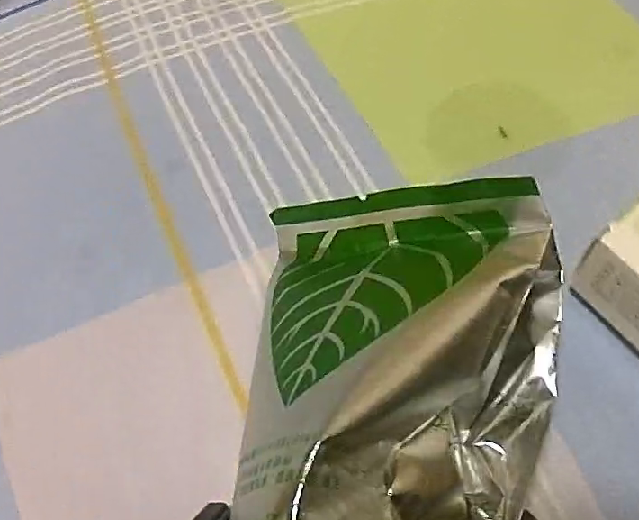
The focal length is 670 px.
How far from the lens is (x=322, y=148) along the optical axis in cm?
22.6

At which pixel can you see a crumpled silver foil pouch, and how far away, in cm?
[402,396], 13.0 cm

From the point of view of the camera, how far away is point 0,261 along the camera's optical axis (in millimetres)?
203

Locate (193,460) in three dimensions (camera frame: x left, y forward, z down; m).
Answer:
(0.034, 0.171, 0.052)

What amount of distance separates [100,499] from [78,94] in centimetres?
15.1

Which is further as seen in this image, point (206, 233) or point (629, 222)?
point (206, 233)

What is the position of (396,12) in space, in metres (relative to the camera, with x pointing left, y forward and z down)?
(-0.030, 0.266, -0.104)

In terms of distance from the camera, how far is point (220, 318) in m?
0.193

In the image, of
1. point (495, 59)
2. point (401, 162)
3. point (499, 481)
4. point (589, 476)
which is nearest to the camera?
point (499, 481)

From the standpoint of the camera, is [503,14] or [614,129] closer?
[614,129]

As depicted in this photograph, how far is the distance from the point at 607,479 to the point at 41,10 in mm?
287

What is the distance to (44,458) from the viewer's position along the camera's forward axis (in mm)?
170

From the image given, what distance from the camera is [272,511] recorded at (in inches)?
4.79

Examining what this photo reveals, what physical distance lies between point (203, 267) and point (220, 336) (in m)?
0.024

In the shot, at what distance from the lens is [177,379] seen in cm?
18.2

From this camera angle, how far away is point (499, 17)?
26.7 cm

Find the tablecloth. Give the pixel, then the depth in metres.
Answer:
(33, 218), 0.211 metres

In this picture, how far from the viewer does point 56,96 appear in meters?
0.240

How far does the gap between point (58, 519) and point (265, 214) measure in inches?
4.32
